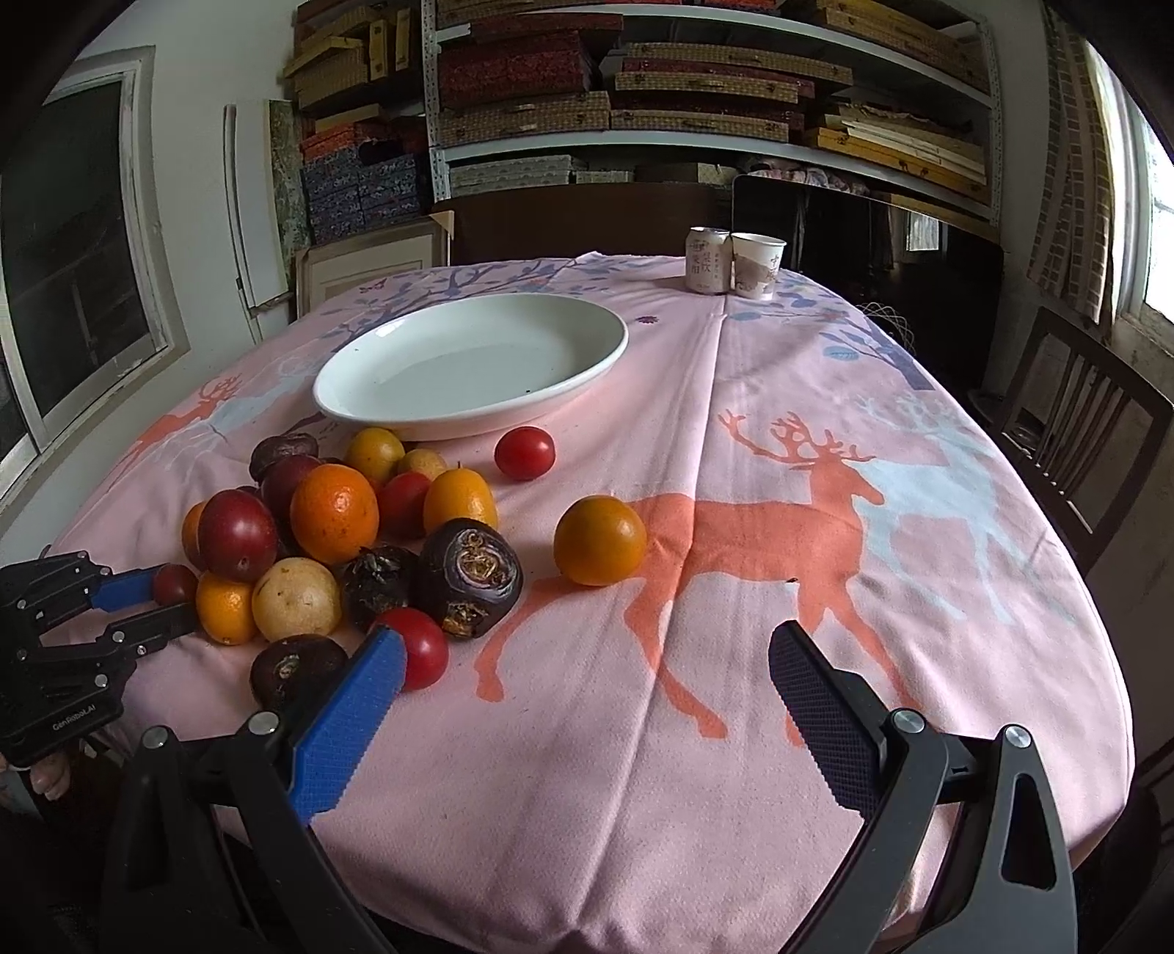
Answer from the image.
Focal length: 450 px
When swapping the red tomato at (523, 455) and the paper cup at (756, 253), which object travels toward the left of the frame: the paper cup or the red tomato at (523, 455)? the paper cup
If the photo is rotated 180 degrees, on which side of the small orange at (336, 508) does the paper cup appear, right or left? left
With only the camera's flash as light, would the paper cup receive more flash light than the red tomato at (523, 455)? no
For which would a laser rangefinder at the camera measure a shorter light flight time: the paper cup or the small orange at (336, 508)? the small orange
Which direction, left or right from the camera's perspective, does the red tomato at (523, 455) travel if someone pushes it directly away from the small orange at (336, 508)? right
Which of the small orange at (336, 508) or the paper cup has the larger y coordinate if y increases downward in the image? the small orange
